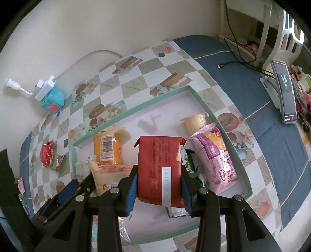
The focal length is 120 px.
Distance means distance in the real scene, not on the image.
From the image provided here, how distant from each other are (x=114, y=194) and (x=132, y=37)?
0.448 meters

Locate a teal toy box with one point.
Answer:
[52, 100]

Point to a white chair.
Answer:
(281, 35)

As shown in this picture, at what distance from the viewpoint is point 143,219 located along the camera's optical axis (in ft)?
0.556

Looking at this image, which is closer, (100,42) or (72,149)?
(72,149)

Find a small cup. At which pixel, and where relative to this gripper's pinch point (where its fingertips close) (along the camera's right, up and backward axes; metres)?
[196, 121], offset (0.059, 0.060, -0.048)

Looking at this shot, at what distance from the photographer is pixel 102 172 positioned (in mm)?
137

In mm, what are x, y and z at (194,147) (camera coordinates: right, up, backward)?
(52, -15, -161)

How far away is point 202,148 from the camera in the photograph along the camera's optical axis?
0.152 metres

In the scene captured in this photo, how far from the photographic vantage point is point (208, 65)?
26.0 centimetres

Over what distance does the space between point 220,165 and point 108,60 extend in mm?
456

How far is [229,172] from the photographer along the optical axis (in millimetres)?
139

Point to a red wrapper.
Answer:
[45, 155]

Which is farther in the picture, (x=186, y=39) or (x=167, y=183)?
(x=186, y=39)

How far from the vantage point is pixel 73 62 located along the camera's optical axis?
0.276 metres

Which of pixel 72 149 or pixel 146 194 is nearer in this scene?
pixel 146 194

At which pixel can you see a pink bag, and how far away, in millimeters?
(215, 155), 145 millimeters

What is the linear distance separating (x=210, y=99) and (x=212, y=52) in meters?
0.212

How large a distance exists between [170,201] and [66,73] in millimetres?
495

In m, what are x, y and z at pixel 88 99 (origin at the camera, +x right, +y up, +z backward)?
(-0.209, 0.113, -0.306)

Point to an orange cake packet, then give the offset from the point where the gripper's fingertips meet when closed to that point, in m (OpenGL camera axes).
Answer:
[108, 147], offset (-0.082, 0.019, -0.054)

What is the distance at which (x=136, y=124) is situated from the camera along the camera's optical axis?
0.772 feet

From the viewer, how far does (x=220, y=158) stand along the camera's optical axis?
0.470 ft
